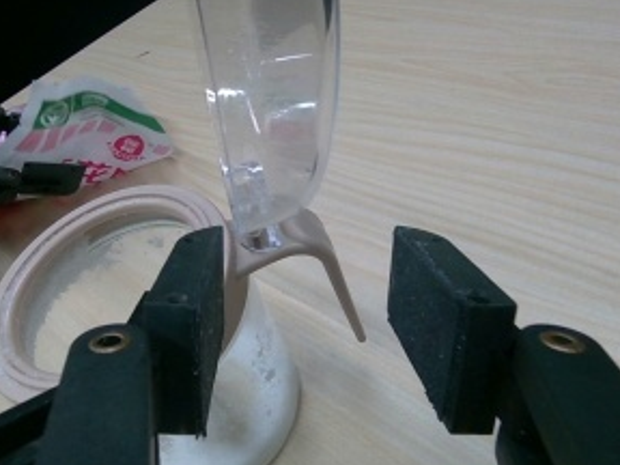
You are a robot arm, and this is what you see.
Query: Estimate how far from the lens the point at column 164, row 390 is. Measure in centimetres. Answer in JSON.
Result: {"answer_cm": 7.3}
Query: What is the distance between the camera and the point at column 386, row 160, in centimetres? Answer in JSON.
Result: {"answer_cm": 28.3}
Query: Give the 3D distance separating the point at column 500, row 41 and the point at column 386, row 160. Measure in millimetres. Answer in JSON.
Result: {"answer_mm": 141}
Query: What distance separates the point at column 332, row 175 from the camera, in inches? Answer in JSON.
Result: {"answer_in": 11.1}
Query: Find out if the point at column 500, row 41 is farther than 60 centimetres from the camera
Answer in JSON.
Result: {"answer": false}
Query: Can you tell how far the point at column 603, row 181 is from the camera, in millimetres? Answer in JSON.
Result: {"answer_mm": 240}
